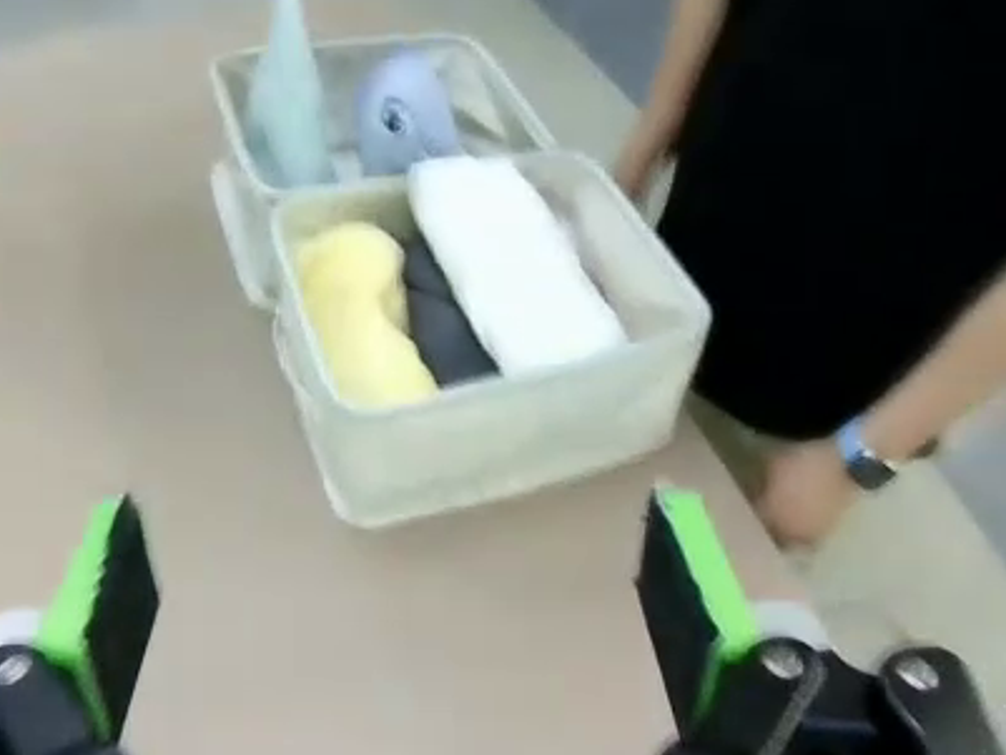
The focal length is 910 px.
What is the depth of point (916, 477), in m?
1.698
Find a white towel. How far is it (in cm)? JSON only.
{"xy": [535, 309], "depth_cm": 63.0}
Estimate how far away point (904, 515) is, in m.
1.623
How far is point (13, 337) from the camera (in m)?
0.762
